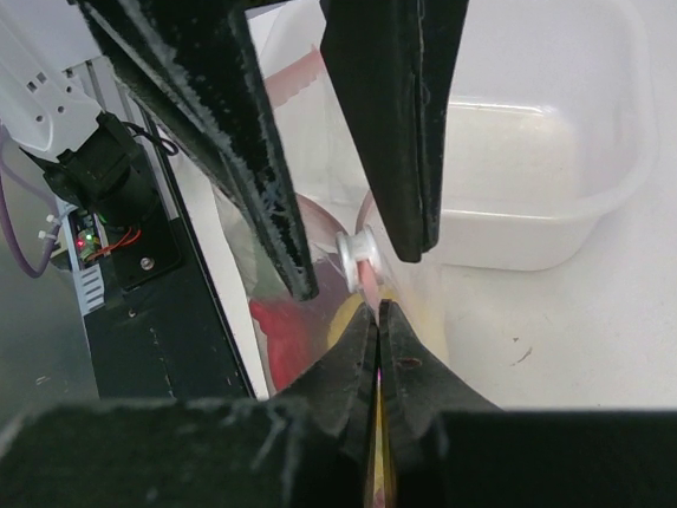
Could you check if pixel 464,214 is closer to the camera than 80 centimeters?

yes

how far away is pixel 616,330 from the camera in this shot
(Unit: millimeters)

around 442 millimeters

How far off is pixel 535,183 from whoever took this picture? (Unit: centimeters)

around 53.1 centimeters

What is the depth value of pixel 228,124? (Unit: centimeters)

around 9.3 centimeters

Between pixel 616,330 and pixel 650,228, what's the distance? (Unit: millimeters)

around 119 millimeters

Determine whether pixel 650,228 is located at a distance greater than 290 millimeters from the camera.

yes

